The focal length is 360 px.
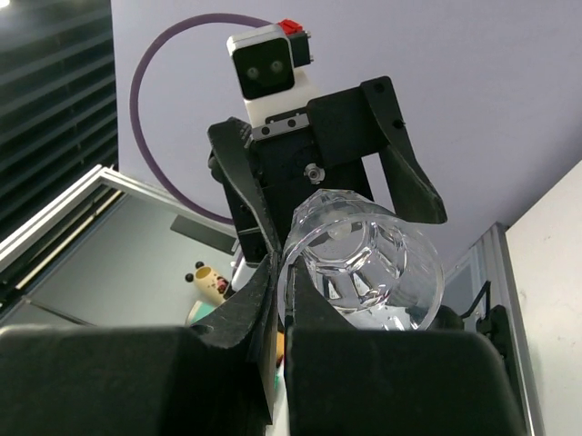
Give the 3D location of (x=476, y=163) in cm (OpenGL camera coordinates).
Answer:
(32.9, 9.8, -65.9)

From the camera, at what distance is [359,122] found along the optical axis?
0.258 m

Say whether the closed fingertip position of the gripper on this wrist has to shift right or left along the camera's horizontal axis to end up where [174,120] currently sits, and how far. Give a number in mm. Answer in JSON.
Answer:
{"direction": "left", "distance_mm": 264}

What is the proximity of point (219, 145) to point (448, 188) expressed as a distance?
589 mm

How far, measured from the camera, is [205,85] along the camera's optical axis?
696 millimetres

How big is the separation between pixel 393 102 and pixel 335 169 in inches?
2.48

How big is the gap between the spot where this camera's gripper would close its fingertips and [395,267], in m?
0.055

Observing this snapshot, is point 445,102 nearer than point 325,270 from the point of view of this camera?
No

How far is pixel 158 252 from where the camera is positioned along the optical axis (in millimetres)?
3091

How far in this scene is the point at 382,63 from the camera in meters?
0.590

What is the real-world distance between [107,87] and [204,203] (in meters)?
2.672

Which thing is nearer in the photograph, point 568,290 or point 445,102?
point 568,290

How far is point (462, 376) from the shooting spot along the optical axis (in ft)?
0.101

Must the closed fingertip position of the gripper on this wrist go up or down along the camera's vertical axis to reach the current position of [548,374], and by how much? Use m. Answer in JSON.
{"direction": "down", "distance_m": 0.187}

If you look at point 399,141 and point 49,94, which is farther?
point 49,94

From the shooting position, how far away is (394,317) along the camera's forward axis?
165 millimetres

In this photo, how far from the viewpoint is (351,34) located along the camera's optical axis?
1.880ft

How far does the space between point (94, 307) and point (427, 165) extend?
9.473 ft

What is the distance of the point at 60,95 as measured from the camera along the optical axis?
255.5 centimetres

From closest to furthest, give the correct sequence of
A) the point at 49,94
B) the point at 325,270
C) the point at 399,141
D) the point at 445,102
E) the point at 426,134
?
1. the point at 325,270
2. the point at 399,141
3. the point at 445,102
4. the point at 426,134
5. the point at 49,94

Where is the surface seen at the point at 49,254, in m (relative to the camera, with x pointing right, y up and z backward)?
(-2.015, -0.314, -2.867)

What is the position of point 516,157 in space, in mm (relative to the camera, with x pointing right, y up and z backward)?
(387, 104, -630)

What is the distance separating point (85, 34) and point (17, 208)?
1.359 meters

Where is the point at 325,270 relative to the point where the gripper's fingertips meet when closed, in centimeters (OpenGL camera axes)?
(1.8, -0.8, -2.4)

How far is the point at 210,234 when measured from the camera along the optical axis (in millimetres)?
1000

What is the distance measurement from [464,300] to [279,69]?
659mm

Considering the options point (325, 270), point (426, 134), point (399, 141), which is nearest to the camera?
point (325, 270)
